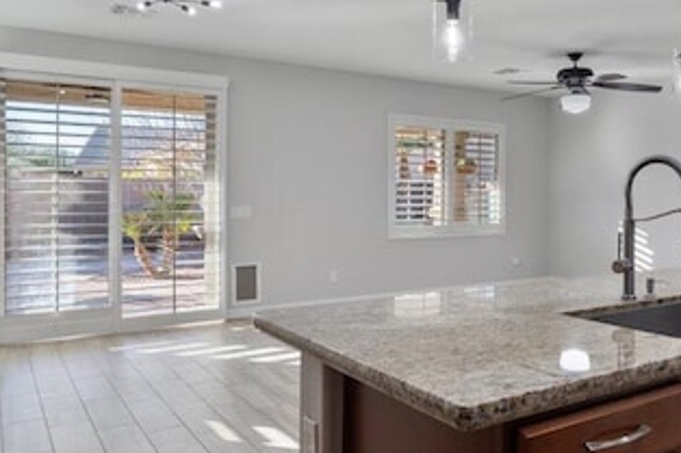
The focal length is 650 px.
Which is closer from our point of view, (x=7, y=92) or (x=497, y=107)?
(x=7, y=92)

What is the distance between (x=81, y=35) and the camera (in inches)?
244

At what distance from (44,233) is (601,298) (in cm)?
519

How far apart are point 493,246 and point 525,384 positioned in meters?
7.49

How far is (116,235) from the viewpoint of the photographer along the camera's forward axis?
248 inches

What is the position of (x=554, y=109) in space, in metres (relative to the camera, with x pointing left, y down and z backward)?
(-2.96, -1.62, -8.62)

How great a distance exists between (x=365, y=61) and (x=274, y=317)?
5341 millimetres

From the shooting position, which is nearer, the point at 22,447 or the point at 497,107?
the point at 22,447

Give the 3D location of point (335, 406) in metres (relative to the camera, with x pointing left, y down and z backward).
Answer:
(0.00, 0.43, -1.64)

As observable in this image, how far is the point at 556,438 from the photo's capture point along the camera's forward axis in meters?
1.15

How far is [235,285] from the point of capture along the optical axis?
6.98 meters

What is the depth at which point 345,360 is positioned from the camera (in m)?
1.43

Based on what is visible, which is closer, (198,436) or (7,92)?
(198,436)

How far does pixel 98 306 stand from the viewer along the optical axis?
249 inches

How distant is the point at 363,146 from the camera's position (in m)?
7.54

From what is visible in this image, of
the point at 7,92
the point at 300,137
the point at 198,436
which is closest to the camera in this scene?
the point at 198,436

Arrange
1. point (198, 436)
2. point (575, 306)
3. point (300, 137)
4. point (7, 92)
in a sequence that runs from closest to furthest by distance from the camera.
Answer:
point (575, 306), point (198, 436), point (7, 92), point (300, 137)

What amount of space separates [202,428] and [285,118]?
157 inches

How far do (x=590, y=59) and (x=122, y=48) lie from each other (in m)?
4.42

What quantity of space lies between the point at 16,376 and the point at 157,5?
277 centimetres

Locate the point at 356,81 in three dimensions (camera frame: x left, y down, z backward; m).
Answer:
(-0.22, -1.65, -7.46)

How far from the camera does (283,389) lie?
14.6 feet

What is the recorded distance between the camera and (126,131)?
635 cm
